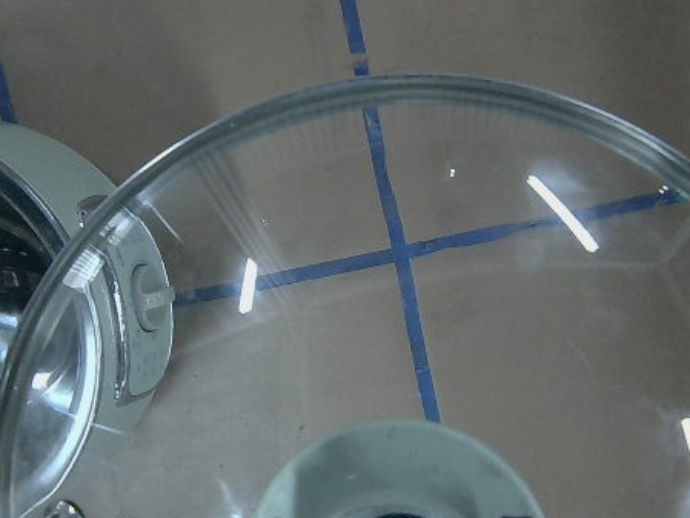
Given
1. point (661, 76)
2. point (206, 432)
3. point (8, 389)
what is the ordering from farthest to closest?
point (661, 76) > point (206, 432) > point (8, 389)

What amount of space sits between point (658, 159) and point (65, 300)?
0.556 feet

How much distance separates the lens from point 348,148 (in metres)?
0.464

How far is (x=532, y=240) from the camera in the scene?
471 millimetres

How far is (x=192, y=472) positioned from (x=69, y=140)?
0.786 feet

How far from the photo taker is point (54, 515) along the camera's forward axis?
0.708 ft

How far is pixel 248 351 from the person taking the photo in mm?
442

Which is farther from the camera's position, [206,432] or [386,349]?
[386,349]

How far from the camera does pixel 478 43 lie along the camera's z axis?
471mm

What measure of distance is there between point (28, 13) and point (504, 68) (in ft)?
1.045

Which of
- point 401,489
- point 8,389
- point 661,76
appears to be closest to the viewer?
point 401,489

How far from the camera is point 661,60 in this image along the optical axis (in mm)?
468

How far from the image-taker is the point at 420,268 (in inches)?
19.07

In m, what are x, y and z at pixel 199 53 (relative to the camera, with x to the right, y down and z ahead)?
(-0.097, -0.137, 0.480)

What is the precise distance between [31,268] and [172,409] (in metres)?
0.136

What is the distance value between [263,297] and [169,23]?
19.2 centimetres

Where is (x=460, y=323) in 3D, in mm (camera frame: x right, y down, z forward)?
(80, 45, 491)

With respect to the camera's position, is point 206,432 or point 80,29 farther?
point 80,29

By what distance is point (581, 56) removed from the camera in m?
0.469

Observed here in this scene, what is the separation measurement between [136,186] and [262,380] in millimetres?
261

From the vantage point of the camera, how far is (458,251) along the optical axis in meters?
0.478

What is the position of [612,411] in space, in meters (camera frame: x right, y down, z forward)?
(0.188, 0.107, 0.494)
